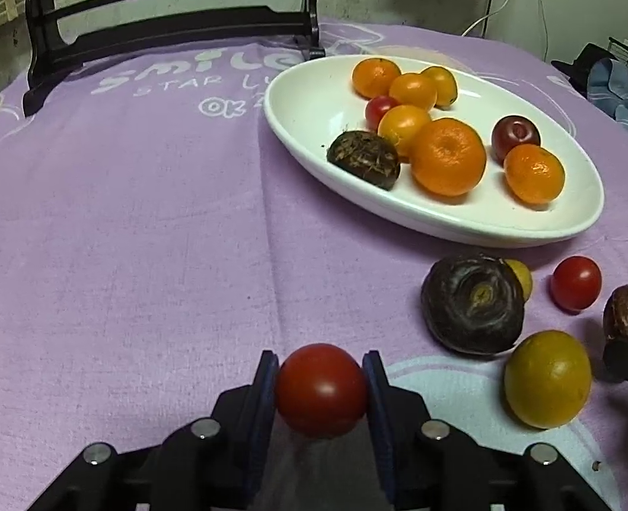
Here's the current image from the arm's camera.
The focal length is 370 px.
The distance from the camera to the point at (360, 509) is 102 millimeters.
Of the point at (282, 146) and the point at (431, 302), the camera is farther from the point at (282, 146).
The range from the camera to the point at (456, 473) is 61 millimeters.
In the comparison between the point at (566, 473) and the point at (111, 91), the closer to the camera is the point at (566, 473).
